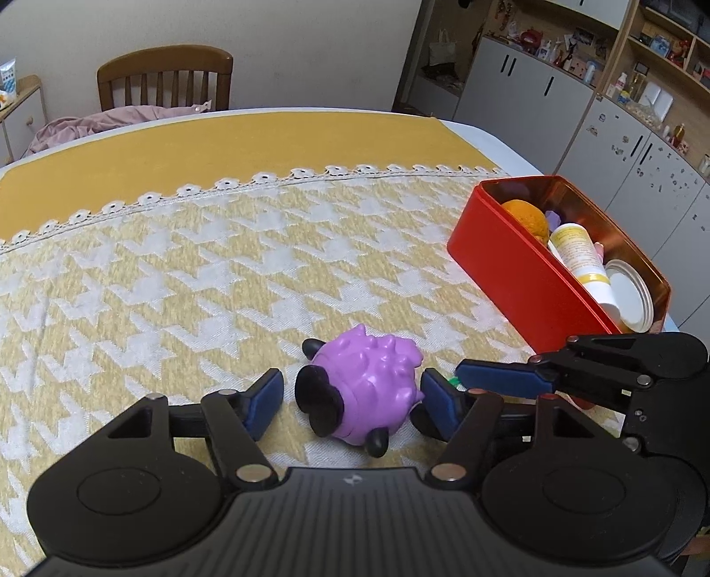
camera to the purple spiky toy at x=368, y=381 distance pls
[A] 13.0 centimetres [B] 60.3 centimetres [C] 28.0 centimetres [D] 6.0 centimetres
A
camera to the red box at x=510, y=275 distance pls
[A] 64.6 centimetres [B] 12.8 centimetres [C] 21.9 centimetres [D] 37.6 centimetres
C
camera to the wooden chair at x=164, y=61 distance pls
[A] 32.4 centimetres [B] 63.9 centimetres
B
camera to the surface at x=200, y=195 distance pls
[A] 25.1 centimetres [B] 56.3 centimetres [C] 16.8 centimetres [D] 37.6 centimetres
A
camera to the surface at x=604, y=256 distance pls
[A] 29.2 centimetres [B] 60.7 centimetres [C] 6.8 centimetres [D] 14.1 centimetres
A
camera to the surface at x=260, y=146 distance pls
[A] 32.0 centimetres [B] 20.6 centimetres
A
